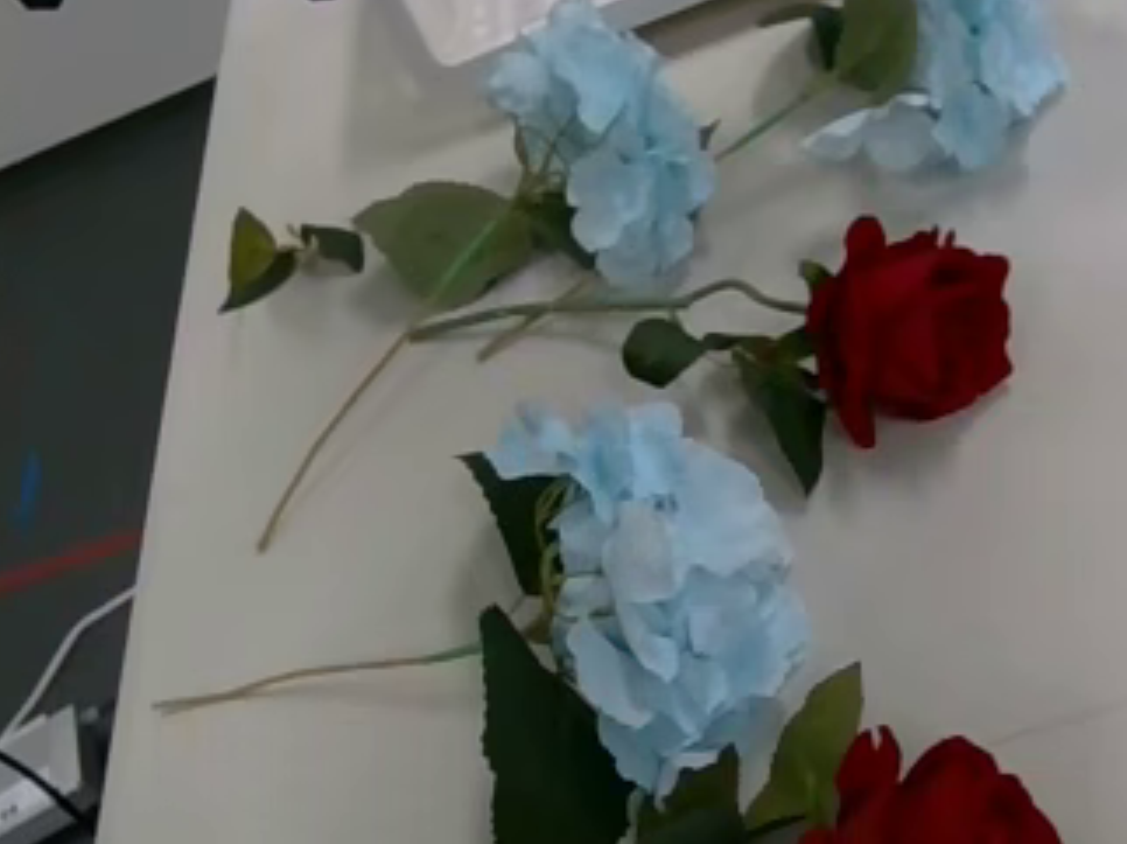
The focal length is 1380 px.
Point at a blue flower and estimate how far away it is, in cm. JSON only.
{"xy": [680, 614], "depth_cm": 46.5}
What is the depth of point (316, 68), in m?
0.946
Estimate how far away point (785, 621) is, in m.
0.503
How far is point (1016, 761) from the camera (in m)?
0.446
